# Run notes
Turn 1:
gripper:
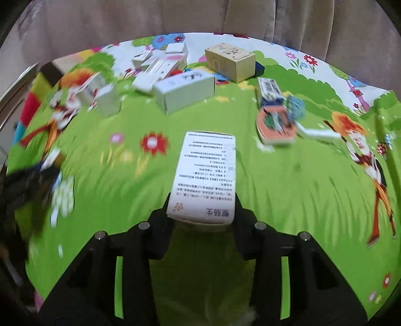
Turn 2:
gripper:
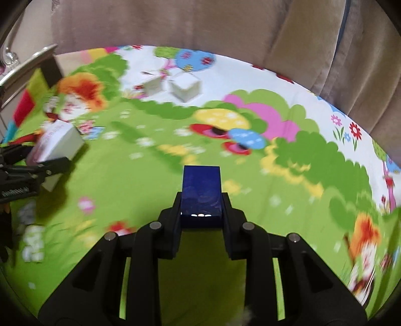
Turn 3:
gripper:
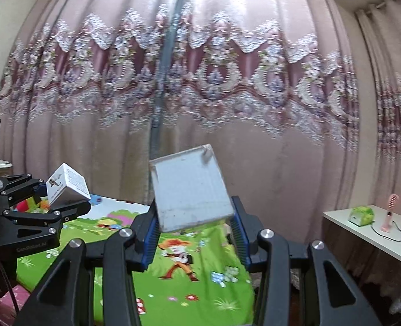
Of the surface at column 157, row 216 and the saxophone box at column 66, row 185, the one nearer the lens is the surface at column 157, row 216.
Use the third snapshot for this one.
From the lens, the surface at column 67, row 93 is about 65.4 centimeters away.
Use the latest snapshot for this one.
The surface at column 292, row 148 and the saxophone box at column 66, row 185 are 85.4 centimeters apart.
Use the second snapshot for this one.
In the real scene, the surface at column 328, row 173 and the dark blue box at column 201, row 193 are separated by 21.2 centimeters, point to point.
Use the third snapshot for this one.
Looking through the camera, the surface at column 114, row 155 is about 78.0 centimeters away.
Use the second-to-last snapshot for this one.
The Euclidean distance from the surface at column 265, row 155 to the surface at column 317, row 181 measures 8.8 centimeters.
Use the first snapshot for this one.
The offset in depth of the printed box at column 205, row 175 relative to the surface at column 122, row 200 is -2.9 centimeters.
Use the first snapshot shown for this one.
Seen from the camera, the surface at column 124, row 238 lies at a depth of 6.8 centimeters.
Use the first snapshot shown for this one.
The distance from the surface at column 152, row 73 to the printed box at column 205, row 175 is 22.6 centimeters.
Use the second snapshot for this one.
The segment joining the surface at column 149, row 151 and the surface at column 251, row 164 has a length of 13.0 centimeters.
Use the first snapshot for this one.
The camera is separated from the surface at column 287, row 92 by 24.0 centimeters.
